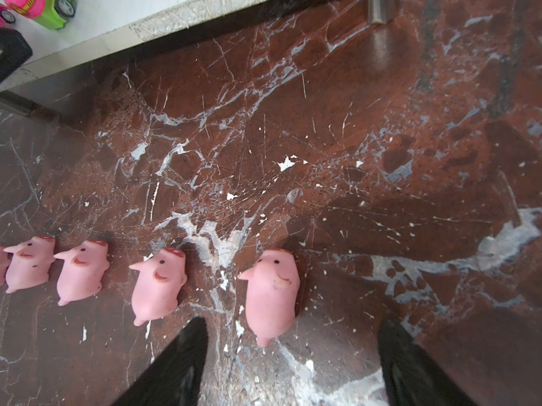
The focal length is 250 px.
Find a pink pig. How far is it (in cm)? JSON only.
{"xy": [273, 276], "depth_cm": 14.2}
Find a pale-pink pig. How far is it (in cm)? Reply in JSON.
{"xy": [86, 265], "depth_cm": 20.5}
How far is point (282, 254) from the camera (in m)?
0.153
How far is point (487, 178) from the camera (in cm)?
13.7
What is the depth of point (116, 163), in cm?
25.2
